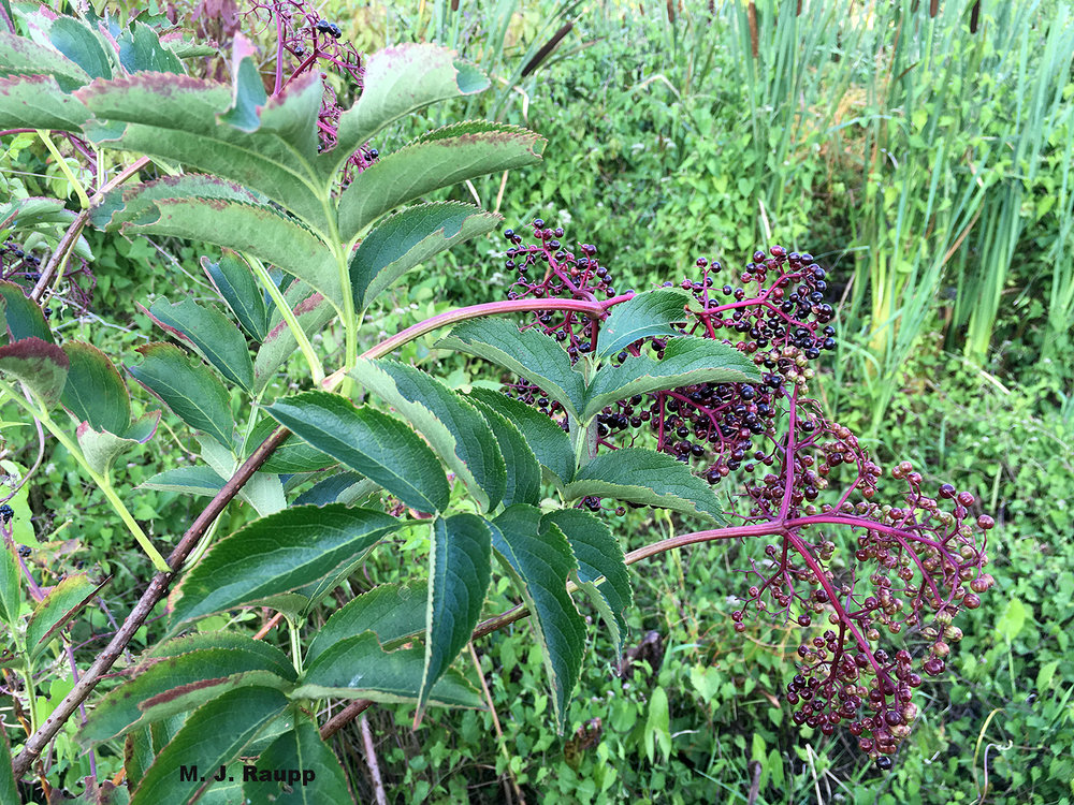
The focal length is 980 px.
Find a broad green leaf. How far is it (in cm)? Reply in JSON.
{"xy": [213, 136], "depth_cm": 36.9}
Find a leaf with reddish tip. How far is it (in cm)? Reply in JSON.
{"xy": [434, 169], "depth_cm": 41.7}
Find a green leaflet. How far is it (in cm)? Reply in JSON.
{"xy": [279, 557], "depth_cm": 39.4}
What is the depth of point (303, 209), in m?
0.419
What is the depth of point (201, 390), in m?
0.549
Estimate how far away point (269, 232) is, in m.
0.413
